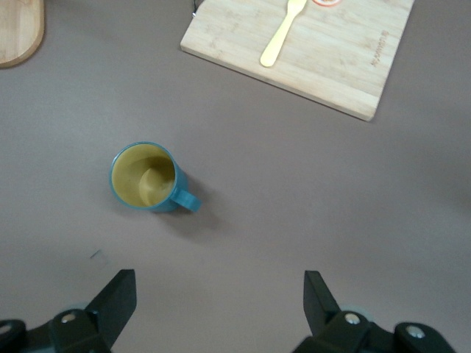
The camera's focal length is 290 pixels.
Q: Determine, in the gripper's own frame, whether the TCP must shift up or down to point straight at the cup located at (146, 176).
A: up
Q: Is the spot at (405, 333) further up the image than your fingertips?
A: no
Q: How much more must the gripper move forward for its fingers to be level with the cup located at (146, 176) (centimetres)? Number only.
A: 26.8
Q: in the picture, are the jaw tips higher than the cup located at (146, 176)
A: no
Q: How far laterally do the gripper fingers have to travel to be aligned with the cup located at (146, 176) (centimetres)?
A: 12.8 left
